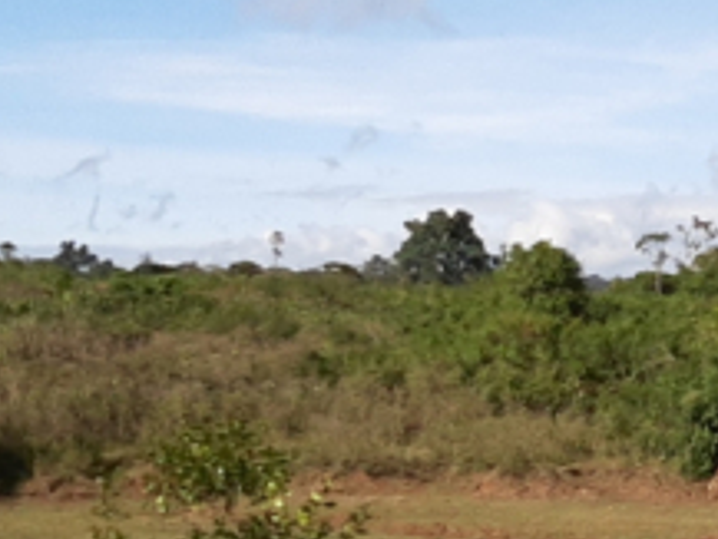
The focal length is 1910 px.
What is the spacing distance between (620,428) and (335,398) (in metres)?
3.68

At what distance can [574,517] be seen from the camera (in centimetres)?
1813

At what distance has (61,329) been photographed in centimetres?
2664

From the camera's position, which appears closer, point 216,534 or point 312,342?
point 216,534

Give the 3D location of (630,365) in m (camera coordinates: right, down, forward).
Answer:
(3.49, 1.24, 24.48)

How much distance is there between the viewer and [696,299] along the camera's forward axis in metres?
28.5

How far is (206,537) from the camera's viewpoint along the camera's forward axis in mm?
6371

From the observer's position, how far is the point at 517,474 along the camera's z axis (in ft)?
67.8

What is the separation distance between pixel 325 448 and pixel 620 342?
17.4ft

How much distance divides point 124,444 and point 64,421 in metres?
0.71

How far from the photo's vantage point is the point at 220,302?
31358 millimetres

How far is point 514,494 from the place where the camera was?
1997 centimetres

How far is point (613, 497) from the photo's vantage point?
775 inches

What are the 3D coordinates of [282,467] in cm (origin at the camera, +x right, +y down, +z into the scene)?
(-24, 66, 645)

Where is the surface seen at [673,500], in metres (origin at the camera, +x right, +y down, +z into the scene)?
(3.21, 2.39, 19.37)

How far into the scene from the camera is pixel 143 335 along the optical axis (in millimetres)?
27591

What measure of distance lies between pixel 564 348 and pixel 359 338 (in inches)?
161

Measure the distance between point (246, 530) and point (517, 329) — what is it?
19.5 metres

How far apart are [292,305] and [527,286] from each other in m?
5.24
